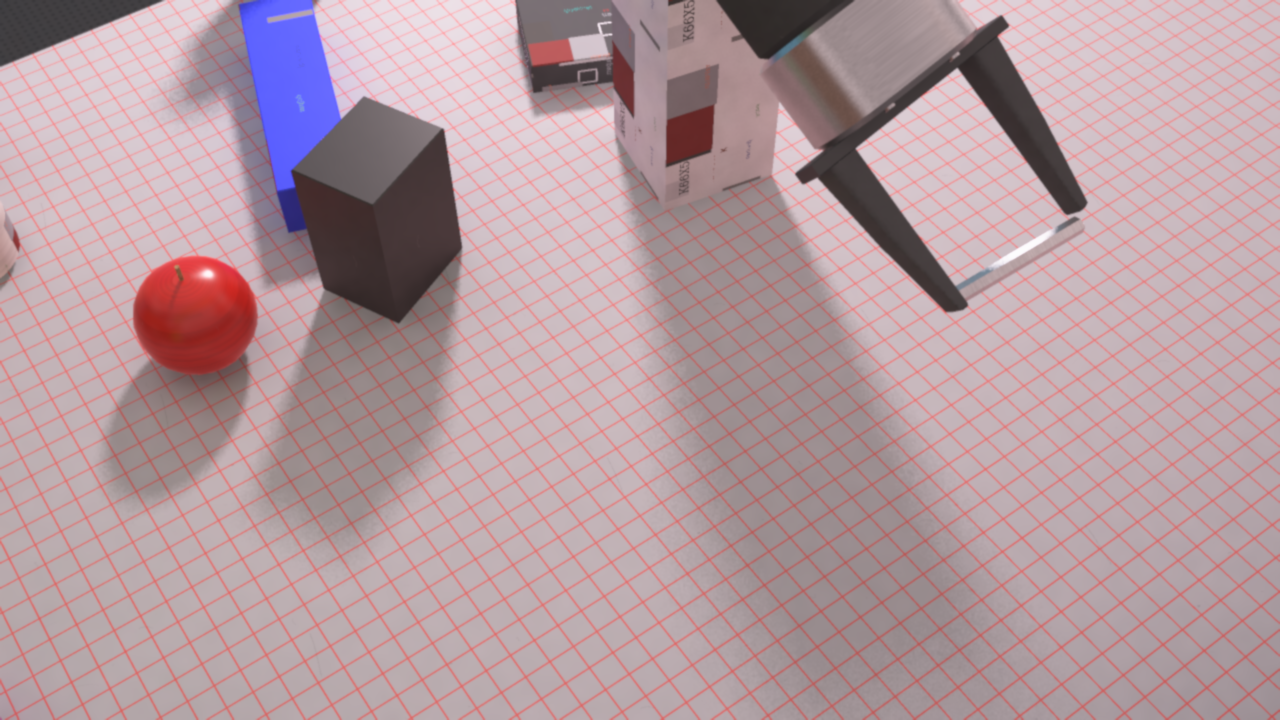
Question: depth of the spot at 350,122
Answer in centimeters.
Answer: 78.3 cm

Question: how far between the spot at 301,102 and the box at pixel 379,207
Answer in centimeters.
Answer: 16.9 cm

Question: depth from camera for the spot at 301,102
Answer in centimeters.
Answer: 88.4 cm

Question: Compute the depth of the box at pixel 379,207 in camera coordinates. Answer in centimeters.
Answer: 75.3 cm

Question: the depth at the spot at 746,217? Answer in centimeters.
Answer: 87.4 cm

